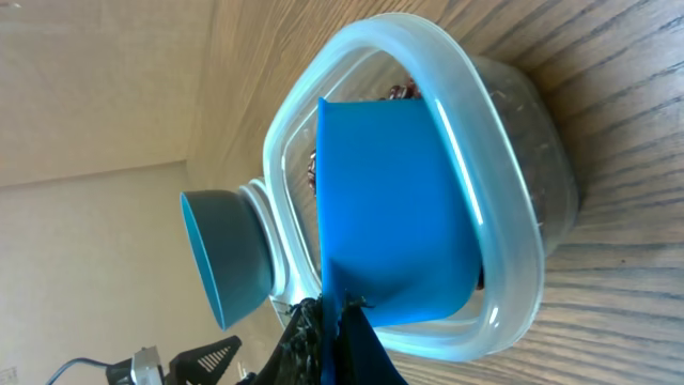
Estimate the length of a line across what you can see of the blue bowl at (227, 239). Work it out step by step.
Actual size ≈ 14.1 cm
Edge pixels: (210, 190), (250, 312)
Size in pixels = sqrt((250 - 210)^2 + (312 - 190)^2) = 128 px
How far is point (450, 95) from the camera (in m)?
0.085
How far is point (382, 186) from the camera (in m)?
0.098
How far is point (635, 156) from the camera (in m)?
0.115
